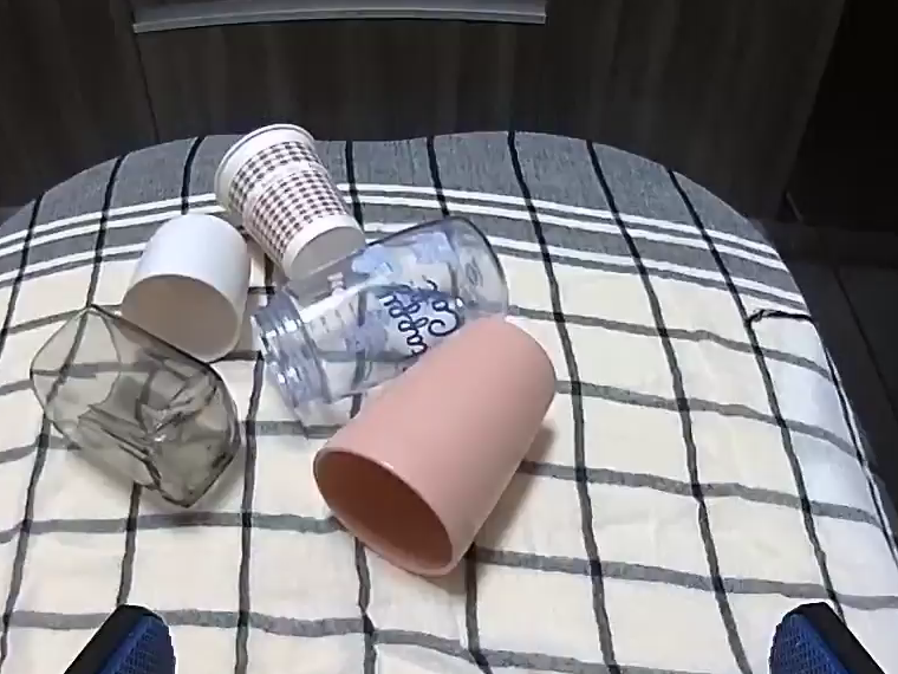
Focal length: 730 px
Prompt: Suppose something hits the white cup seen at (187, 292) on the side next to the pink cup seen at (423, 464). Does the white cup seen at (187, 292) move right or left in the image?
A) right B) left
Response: B) left

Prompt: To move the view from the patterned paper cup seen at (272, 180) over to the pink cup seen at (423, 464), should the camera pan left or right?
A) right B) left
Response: A) right

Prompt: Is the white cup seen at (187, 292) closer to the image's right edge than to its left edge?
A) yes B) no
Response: B) no

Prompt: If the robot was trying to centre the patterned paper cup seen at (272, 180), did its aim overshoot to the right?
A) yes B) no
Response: A) yes

